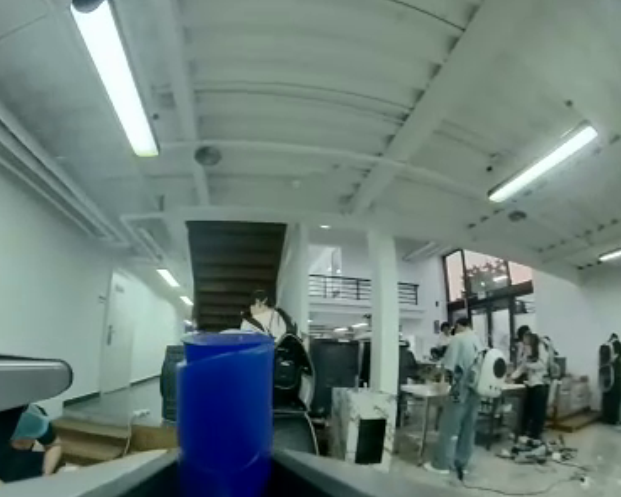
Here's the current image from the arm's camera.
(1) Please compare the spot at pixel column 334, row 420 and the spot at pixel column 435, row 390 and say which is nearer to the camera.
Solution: the spot at pixel column 334, row 420
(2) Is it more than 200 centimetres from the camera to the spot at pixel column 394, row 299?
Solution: yes
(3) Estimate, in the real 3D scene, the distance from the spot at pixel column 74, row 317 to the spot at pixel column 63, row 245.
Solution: 97 centimetres
